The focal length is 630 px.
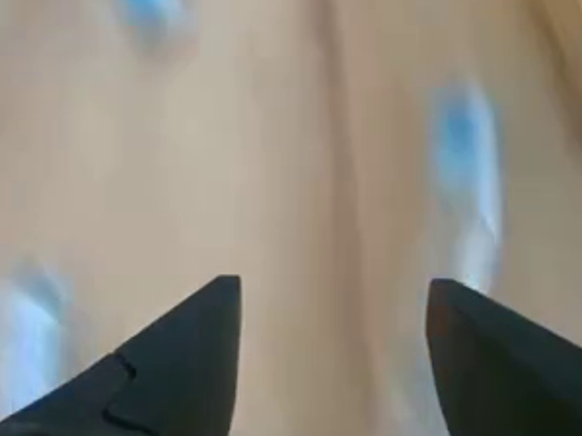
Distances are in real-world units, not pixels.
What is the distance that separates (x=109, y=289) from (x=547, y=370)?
135mm

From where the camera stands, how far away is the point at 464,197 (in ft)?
0.624

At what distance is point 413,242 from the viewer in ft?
0.600

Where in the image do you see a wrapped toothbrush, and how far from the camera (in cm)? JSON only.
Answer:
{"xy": [466, 189], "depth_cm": 19.1}

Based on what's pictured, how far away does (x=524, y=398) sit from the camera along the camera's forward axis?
7.4 cm

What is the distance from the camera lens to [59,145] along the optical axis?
212mm

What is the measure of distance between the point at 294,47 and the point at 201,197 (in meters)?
0.073

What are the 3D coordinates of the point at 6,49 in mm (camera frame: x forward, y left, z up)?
(242, 111, 66)

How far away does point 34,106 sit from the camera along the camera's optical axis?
22.3 centimetres

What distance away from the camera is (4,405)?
0.161 m

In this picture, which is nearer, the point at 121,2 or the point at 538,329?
the point at 538,329

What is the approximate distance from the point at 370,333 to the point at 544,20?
14.3 centimetres

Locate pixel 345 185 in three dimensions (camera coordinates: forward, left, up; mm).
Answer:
(195, -17, 10)

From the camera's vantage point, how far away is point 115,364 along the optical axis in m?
0.072

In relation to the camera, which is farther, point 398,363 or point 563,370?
point 398,363

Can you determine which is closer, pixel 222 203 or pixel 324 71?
pixel 222 203

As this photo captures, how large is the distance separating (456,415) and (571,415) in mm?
31

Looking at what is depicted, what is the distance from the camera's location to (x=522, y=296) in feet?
0.561
